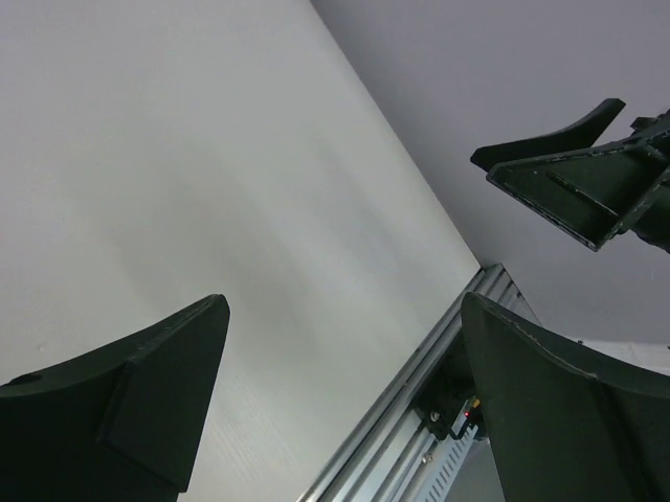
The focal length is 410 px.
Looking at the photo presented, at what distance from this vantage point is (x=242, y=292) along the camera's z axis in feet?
1.52

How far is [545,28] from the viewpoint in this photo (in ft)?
2.00

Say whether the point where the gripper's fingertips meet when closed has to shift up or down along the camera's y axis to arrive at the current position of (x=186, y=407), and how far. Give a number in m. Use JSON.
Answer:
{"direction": "down", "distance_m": 0.024}

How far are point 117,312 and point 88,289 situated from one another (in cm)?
3.3

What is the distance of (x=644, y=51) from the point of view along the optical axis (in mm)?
555

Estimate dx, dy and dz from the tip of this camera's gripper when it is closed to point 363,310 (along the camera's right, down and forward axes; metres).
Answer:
(0.031, 0.062, 0.418)

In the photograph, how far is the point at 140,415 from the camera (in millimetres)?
88

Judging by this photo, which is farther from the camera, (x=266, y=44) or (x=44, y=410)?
(x=266, y=44)

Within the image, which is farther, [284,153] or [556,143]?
[284,153]

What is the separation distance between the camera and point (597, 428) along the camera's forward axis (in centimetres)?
6.9

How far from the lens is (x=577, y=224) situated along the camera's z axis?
0.837 ft

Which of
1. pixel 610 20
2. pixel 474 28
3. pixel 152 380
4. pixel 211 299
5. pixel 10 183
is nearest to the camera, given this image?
pixel 152 380

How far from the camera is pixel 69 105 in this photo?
42.0 cm

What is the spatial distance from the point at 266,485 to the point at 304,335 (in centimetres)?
16.3

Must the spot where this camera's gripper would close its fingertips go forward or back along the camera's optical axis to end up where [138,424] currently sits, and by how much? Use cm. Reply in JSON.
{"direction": "back", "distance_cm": 6.2}

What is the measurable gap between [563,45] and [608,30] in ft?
0.19

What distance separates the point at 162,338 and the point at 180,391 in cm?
1.8

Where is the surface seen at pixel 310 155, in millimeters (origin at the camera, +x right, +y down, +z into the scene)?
(-45, -145, 613)

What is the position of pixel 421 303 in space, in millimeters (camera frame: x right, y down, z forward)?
(128, 82, 645)

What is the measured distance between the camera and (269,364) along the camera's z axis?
1.486ft

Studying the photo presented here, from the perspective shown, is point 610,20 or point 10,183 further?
point 610,20

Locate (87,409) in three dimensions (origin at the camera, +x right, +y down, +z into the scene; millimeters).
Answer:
(-44, 27, 70)

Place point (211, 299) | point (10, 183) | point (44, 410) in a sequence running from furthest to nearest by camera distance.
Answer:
point (10, 183) > point (211, 299) > point (44, 410)

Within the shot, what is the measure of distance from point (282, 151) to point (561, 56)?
1.464ft

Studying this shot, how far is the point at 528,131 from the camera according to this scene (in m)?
0.69

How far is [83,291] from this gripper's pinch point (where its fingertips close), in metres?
0.32

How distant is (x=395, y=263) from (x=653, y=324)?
19.03 inches
